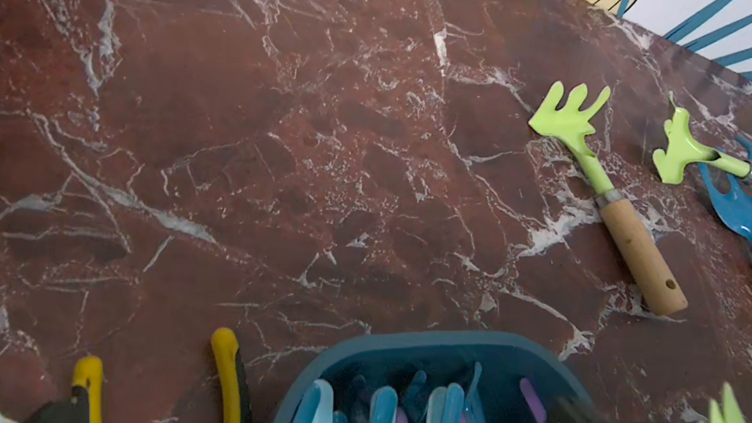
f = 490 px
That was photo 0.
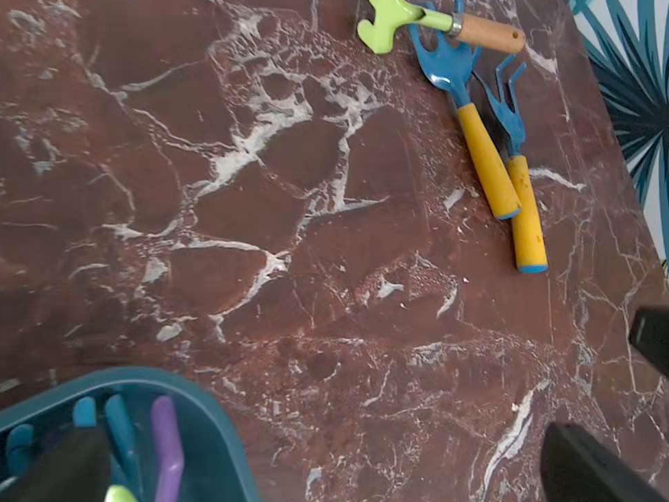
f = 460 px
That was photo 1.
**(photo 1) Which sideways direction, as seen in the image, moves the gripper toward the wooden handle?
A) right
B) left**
A

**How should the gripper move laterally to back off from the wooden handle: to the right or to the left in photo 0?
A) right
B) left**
B

